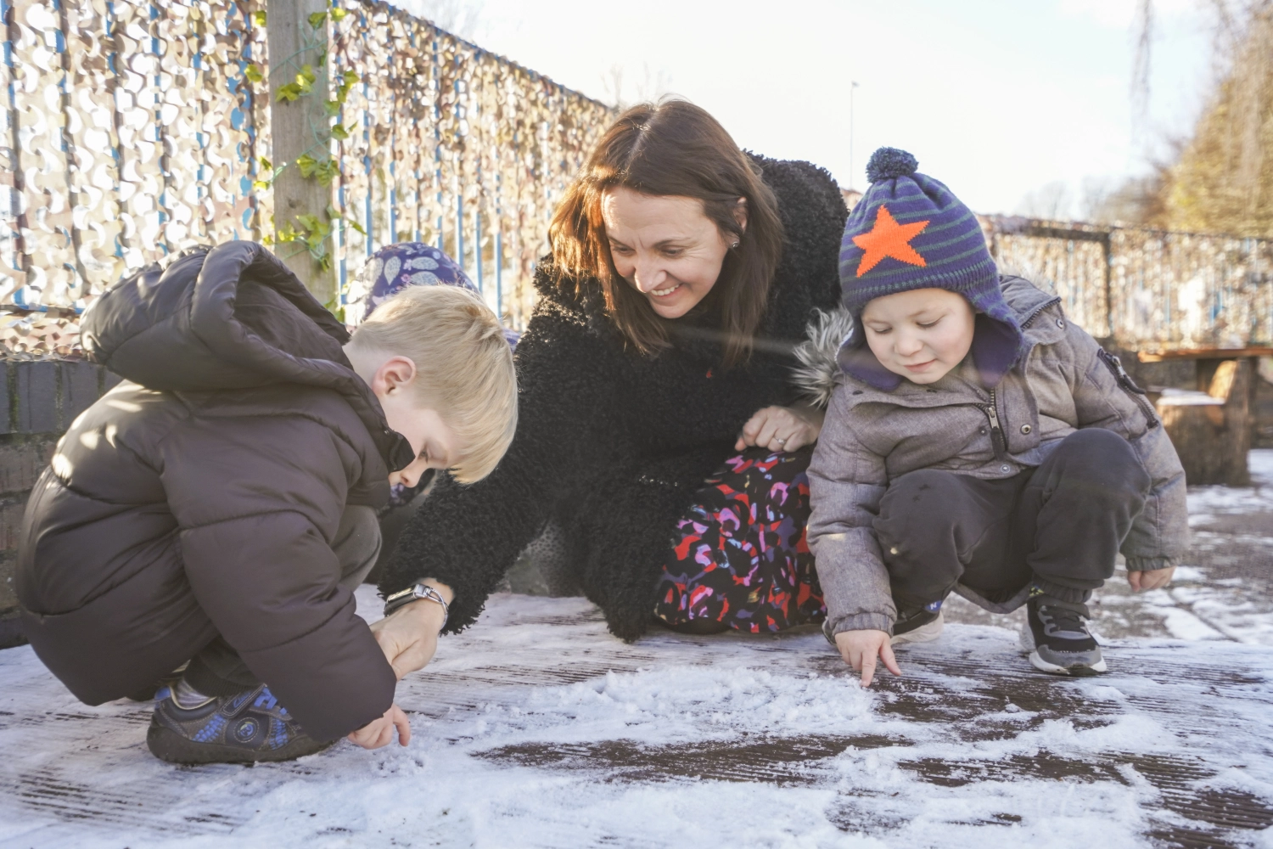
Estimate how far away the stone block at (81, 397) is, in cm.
217.6
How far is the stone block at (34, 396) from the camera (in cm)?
208.2
